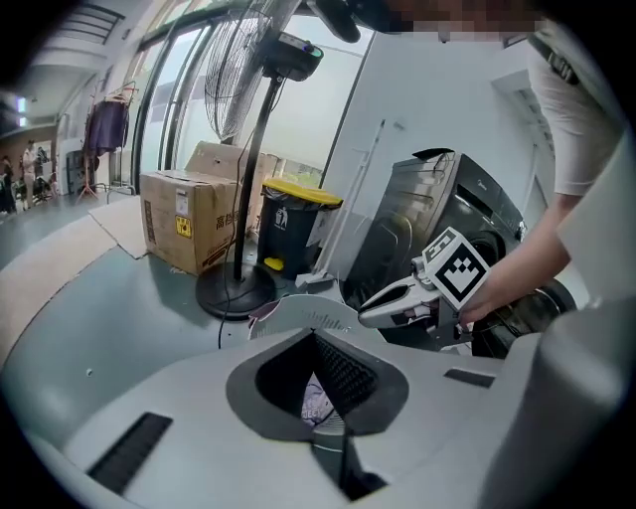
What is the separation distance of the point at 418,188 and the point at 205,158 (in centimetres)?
118.0

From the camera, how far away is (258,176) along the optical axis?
3.100 feet

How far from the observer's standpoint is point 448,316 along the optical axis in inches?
5.61

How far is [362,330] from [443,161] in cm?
57.4

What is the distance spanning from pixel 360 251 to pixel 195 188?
893 millimetres

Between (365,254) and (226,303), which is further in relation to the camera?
(365,254)

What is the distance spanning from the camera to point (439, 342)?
167 millimetres

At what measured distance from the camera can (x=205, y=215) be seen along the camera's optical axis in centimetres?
58.1

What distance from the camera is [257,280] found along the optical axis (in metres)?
0.752

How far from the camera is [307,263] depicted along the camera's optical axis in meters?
0.998

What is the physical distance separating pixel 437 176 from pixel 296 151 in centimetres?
111.3

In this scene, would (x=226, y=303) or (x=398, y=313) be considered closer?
(x=398, y=313)

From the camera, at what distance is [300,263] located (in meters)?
0.881

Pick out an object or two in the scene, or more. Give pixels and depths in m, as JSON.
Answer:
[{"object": "dark front-loading washing machine", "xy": [436, 210], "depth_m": 0.355}, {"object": "fan stand", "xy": [237, 288], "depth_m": 0.650}, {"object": "basket", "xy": [299, 316], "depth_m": 0.441}, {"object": "cardboard box", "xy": [188, 218], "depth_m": 0.516}, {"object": "yellow-lidded bin", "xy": [292, 224], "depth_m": 0.756}]

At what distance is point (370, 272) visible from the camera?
69.2cm

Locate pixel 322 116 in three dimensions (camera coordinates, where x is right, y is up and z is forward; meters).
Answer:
(0.051, 1.136, 0.970)

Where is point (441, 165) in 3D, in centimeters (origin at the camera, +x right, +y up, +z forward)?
(38.6, 27.8, 34.2)
